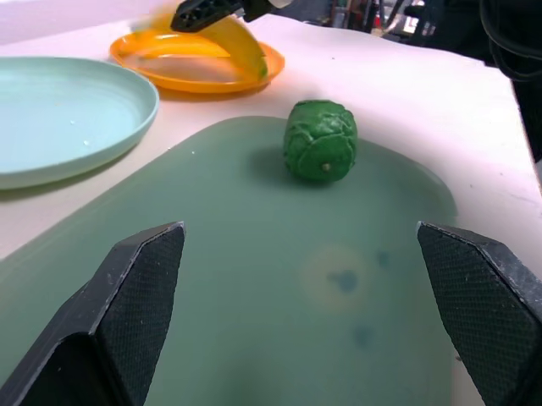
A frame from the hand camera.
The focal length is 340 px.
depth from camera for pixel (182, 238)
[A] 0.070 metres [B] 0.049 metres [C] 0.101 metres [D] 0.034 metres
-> [C]
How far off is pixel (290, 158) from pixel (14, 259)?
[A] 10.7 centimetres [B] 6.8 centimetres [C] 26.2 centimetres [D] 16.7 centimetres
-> [D]
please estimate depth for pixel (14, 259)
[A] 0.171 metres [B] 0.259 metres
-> [A]
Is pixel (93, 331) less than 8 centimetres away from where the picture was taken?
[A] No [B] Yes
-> [B]
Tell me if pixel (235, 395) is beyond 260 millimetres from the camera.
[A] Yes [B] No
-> [B]
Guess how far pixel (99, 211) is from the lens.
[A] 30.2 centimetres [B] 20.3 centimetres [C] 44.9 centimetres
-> [B]
